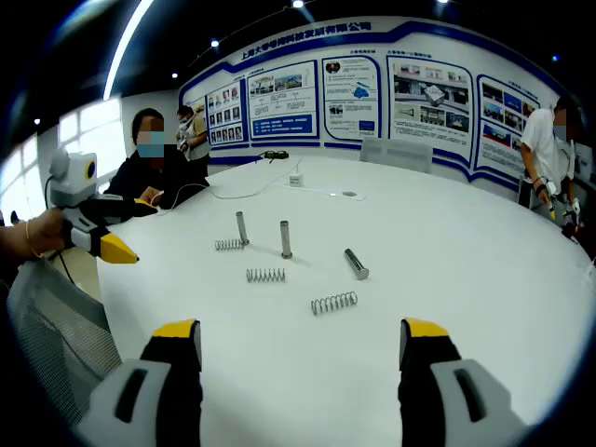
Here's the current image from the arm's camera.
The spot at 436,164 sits 1.6 m from the camera.
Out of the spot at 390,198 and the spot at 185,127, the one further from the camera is the spot at 185,127.
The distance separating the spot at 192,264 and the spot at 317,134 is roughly 2.4 m.
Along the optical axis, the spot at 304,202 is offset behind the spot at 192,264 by 0.2 m.
